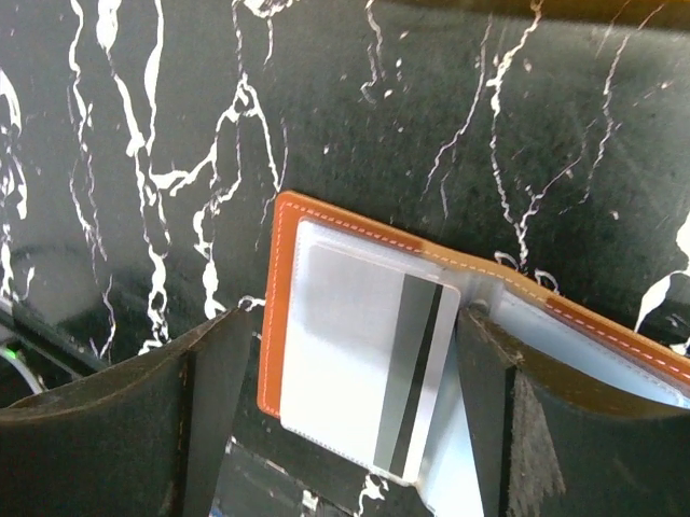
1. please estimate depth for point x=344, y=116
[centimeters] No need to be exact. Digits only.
15
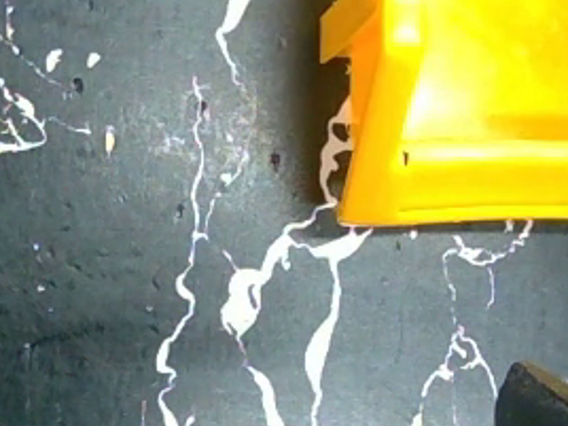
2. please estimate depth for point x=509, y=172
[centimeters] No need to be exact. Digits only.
25
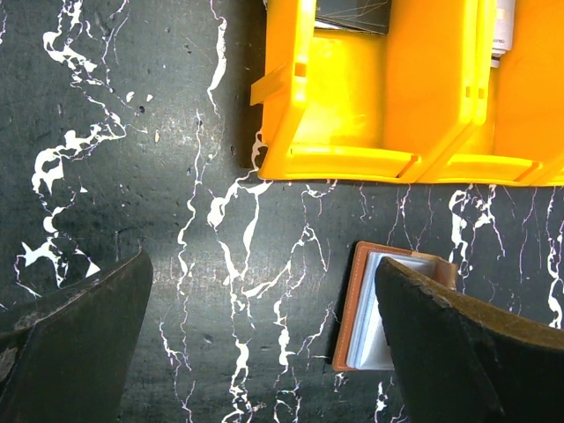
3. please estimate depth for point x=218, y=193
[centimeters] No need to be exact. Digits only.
26
